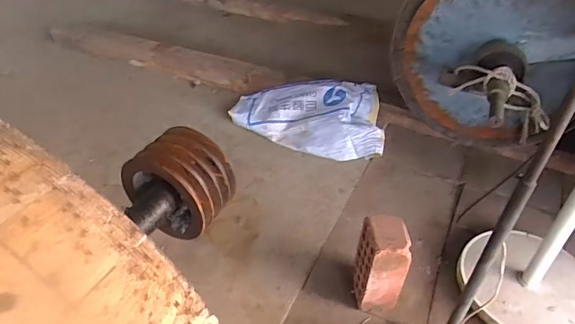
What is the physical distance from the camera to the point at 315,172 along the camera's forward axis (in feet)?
4.614

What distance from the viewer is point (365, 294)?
1013 mm

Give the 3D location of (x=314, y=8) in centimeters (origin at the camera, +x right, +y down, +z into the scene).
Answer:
(12.9, -72.5, 209.8)

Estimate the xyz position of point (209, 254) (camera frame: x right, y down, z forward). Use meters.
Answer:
(-0.202, 0.237, 1.146)

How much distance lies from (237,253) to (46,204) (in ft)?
2.659

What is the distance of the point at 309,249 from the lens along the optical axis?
1162 millimetres

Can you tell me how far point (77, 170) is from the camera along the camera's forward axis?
1354 millimetres

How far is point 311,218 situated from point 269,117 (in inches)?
15.56

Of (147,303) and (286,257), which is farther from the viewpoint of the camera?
(286,257)

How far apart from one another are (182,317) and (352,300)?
0.739 metres

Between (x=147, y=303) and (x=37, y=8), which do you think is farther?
(x=37, y=8)

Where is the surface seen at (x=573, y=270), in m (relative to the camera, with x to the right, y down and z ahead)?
(0.693, 0.262, 1.078)

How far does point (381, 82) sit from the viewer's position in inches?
66.92

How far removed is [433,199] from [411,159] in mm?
198

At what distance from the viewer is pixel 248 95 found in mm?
1560

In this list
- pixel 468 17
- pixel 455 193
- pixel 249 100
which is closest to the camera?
pixel 468 17

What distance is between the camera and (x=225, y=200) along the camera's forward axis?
778 millimetres

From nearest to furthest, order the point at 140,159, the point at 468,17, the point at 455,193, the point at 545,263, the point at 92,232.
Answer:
the point at 92,232 < the point at 140,159 < the point at 545,263 < the point at 468,17 < the point at 455,193

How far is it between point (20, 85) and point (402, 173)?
144.9 cm

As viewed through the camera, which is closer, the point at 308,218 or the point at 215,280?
the point at 215,280

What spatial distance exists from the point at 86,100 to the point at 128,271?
55.67 inches

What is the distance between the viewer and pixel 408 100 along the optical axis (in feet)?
4.537

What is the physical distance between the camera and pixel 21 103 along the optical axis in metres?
1.583
